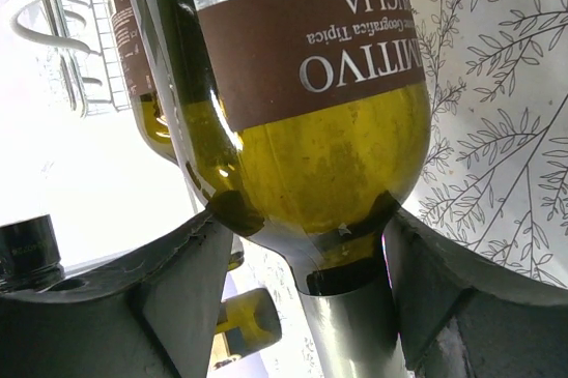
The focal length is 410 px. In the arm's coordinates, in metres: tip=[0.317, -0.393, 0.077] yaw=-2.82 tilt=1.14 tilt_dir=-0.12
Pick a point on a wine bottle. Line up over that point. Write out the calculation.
Wine bottle: pixel (247, 323)
Spot straight below the gripper: (440, 169)
Error right in the picture ≈ -0.230 m
Error up in the picture ≈ -0.323 m
Picture right, in the arm's axes = (cos(yaw), sin(yaw)) = (cos(-2.82), sin(-2.82)) = (-0.949, -0.316)
Picture up, in the arm's axes = (-sin(yaw), cos(yaw)) = (0.316, -0.949)
Move = error right × picture right + error up × picture up = -0.230 × (-0.949, -0.316) + (-0.323) × (0.316, -0.949) = (0.116, 0.379) m
New position = tip + move = (0.317, -0.393) + (0.116, 0.379) = (0.433, -0.014) m
Length of the move = √(0.116² + 0.379²) = 0.396 m
Already lined up (within 0.02 m)? 0.396 ≥ 0.02, so no
